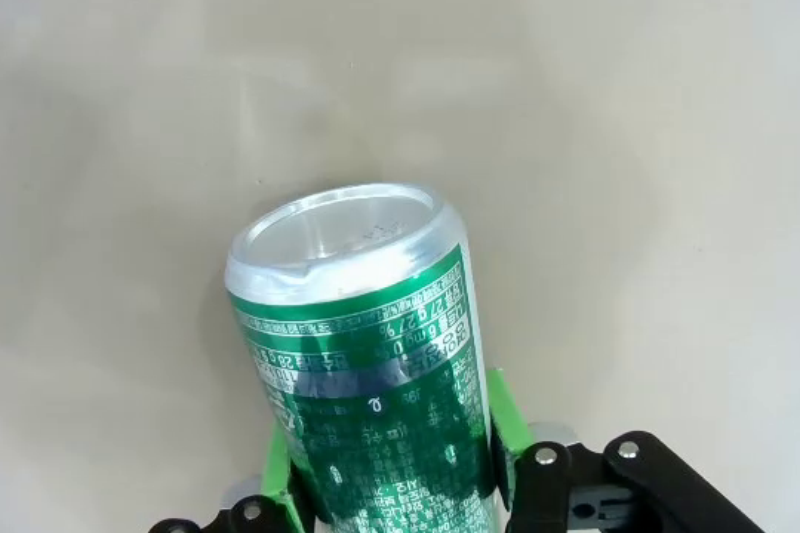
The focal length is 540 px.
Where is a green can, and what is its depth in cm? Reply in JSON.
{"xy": [351, 287], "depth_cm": 9.3}
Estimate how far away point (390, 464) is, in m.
0.103
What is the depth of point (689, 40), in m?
0.126
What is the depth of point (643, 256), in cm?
14.9
